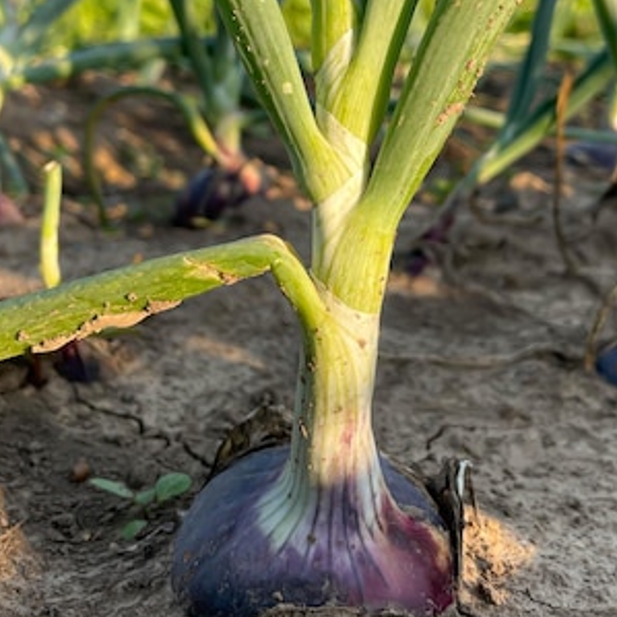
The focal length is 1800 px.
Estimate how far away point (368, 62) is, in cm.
46.3
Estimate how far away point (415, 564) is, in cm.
46.3
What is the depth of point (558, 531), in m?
0.521
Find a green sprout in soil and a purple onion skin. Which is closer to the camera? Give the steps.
Green sprout in soil: pixel (143, 498), depth ≈ 51.9 cm
Purple onion skin: pixel (318, 551), depth ≈ 45.5 cm
Compare the depths: 45.5 < 51.9
Closer to the camera: purple onion skin
